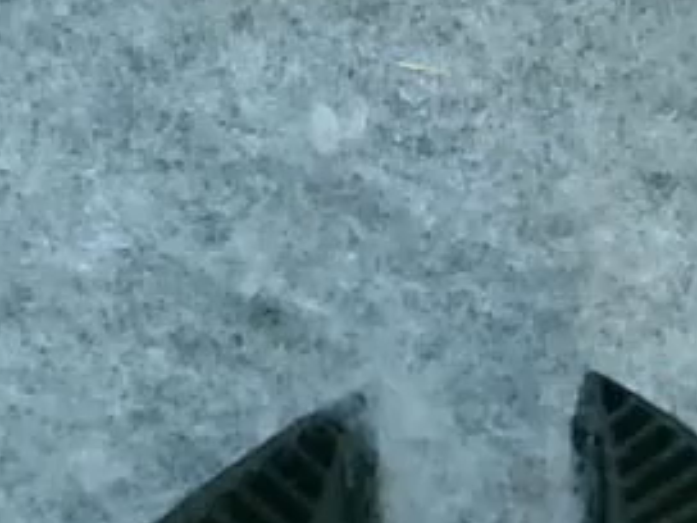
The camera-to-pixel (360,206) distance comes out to 132 millimeters.
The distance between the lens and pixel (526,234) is 130 millimeters.
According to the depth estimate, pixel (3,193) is 138 millimeters from the camera.
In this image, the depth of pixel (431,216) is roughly 131 millimeters.
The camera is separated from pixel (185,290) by 135 millimeters.
